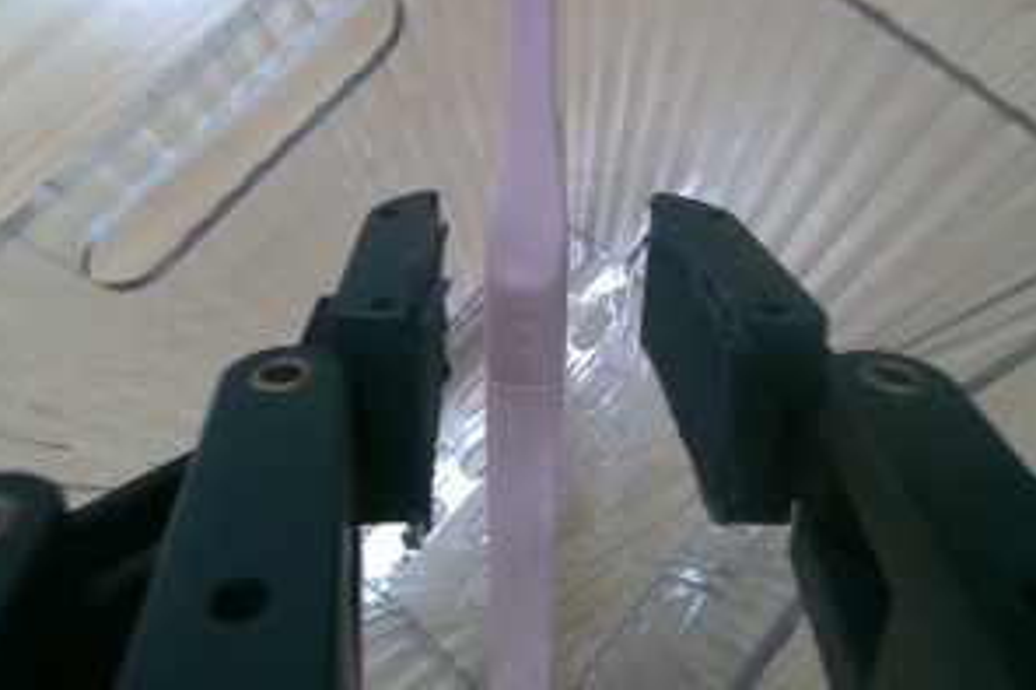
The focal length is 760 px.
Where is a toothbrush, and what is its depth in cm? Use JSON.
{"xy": [526, 229], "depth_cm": 9.9}
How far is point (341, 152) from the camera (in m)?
0.214
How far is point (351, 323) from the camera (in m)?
0.078
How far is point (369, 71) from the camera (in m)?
0.222
